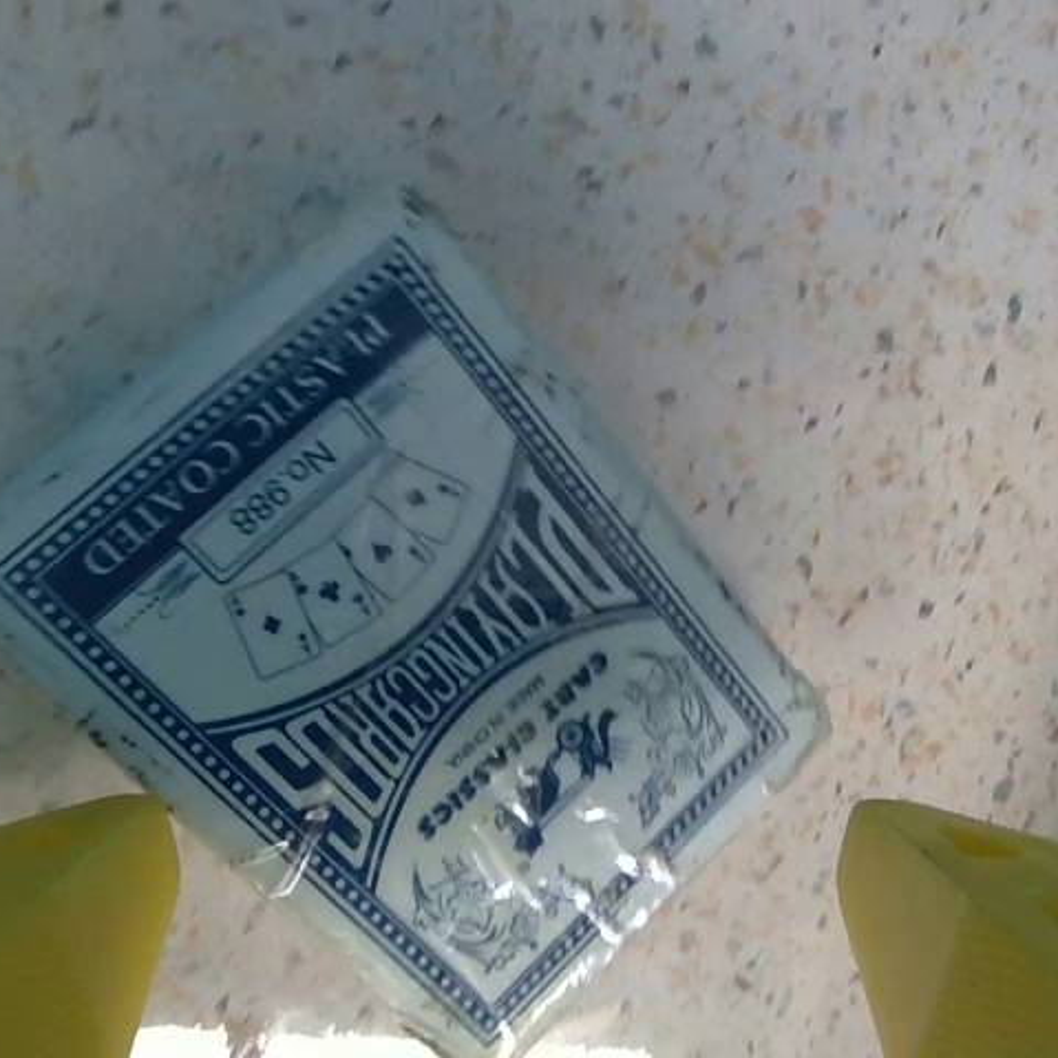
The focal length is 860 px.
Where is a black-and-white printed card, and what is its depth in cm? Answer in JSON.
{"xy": [350, 570], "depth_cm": 9.5}
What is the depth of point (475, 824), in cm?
10.2
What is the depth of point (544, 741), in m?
0.10
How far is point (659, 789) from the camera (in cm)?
10.9
